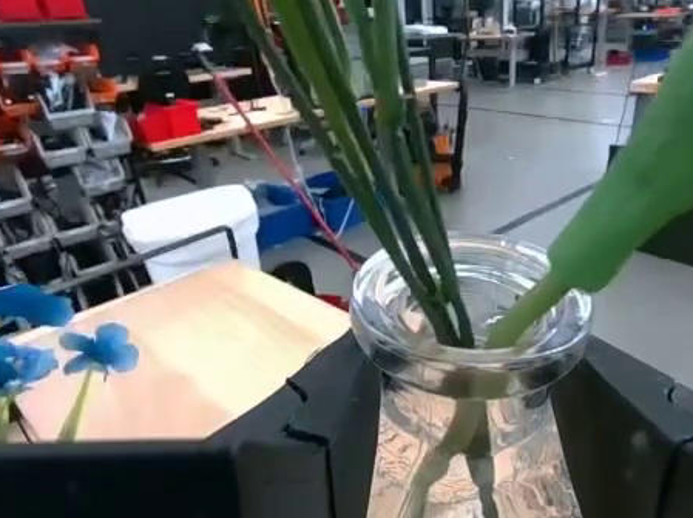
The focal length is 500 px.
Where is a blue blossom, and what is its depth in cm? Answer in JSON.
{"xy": [107, 352], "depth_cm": 25.5}
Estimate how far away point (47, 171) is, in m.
1.797
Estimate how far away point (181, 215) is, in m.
1.661
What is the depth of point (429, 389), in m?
0.084
